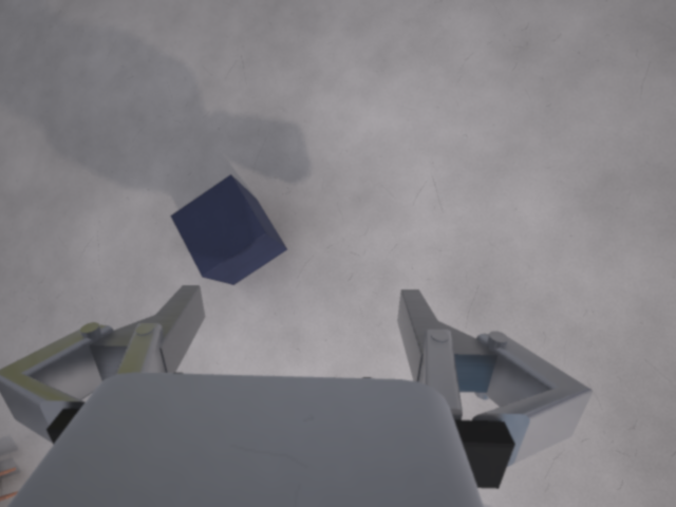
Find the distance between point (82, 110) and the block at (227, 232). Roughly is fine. about 18 centimeters
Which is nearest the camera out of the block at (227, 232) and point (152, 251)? the block at (227, 232)
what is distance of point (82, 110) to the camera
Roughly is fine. about 25 centimeters
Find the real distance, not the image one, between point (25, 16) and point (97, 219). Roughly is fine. about 20 centimeters
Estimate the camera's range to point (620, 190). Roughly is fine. about 19 centimeters
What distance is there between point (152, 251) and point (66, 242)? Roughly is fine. about 7 centimeters
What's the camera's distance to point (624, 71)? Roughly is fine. about 20 centimeters
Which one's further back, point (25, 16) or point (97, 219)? point (25, 16)
